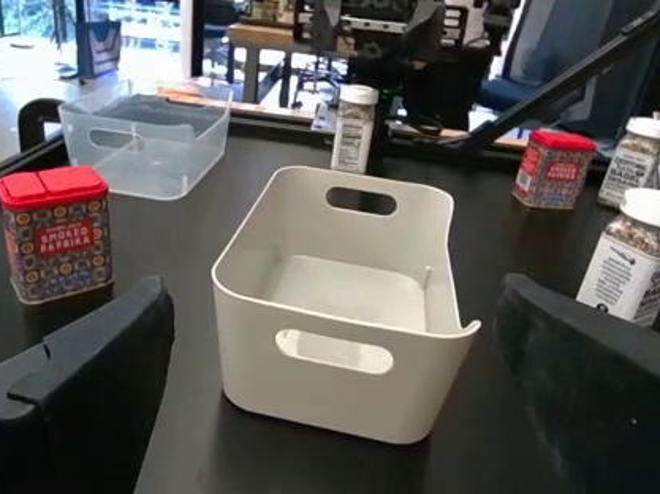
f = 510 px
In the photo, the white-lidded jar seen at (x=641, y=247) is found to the right of the gripper.
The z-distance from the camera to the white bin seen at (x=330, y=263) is 47.5 centimetres.
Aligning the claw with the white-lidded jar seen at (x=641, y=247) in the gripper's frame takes 24.4 centimetres right and 9.2 centimetres down.
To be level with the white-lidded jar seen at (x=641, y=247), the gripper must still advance 23.9 centimetres.
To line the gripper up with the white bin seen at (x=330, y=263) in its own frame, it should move 2.9 centimetres right and 15.0 centimetres down.
